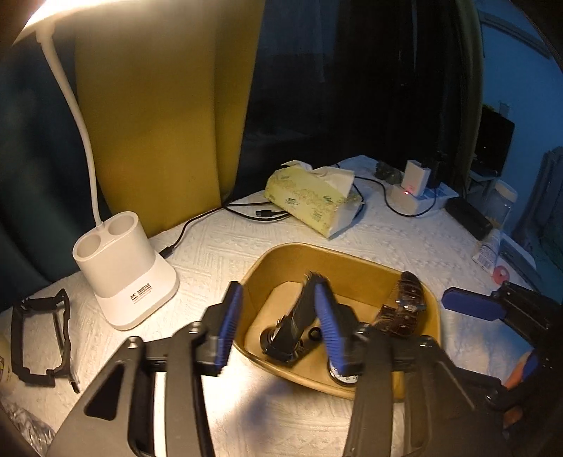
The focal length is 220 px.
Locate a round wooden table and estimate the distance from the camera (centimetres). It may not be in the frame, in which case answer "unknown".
unknown

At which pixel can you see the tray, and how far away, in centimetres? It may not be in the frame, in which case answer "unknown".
(x=267, y=260), 19.0 centimetres

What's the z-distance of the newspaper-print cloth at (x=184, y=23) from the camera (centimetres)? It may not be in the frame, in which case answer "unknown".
unknown

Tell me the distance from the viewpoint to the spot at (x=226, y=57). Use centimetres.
The spot at (x=226, y=57) sits 18.7 centimetres from the camera.

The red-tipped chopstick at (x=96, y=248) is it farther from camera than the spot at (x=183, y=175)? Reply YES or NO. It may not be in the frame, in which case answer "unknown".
unknown

